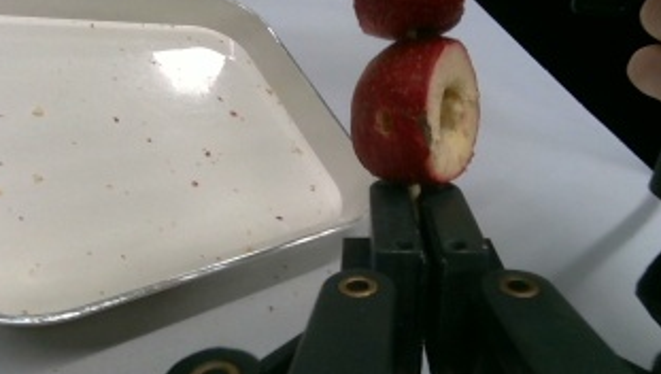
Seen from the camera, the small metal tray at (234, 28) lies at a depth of 10 in.
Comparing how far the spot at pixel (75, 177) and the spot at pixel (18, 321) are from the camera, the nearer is the spot at pixel (18, 321).
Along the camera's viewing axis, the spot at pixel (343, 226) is 7 in out.
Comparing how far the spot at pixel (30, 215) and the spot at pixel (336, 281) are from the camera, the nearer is the spot at pixel (336, 281).
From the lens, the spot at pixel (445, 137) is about 4 in away.
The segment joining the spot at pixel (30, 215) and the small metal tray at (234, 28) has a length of 6 in.
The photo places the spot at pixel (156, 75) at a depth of 8 in.
